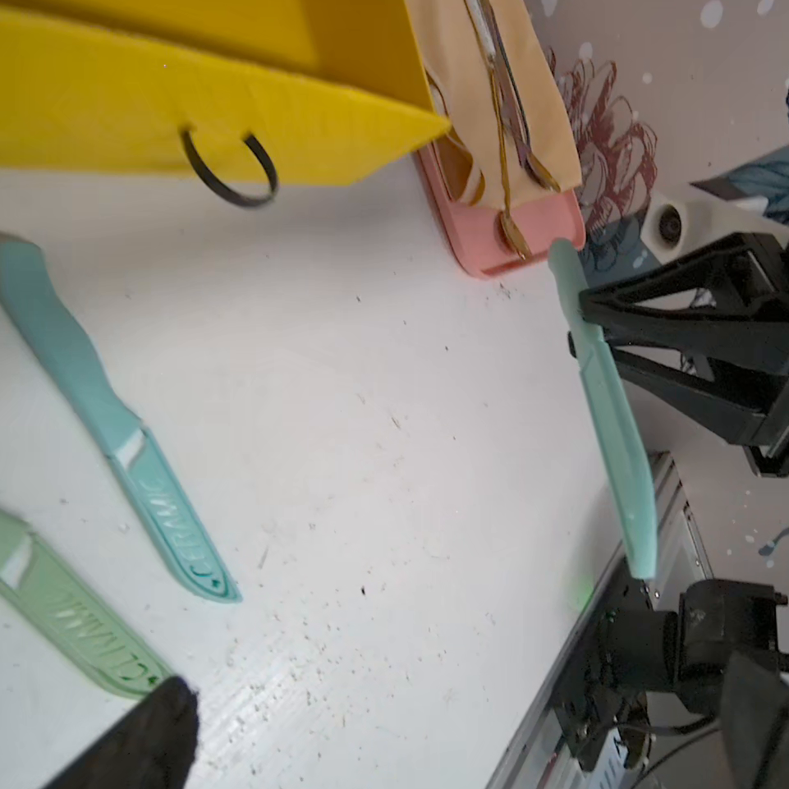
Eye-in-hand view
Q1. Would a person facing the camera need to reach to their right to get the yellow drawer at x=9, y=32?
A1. yes

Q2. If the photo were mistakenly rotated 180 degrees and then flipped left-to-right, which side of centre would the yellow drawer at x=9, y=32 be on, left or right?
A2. left

